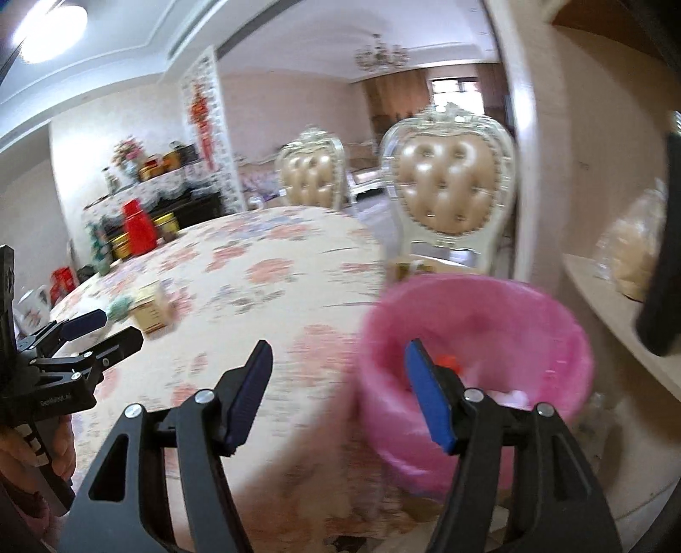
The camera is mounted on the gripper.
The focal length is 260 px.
How far back from the lens is point 354,235 in cm? Leave out the unit.
54.9
how far is it the pink bin at pixel 477,362 to point 146,203
Measure in cm. Leave out the unit.
298.4
Estimate how far from the lens the pink bin at pixel 477,362 is. Measure in cm. Leave out the unit.
31.6
Distance from point 354,235 to point 397,141 in cm? Leave out the unit.
62.7
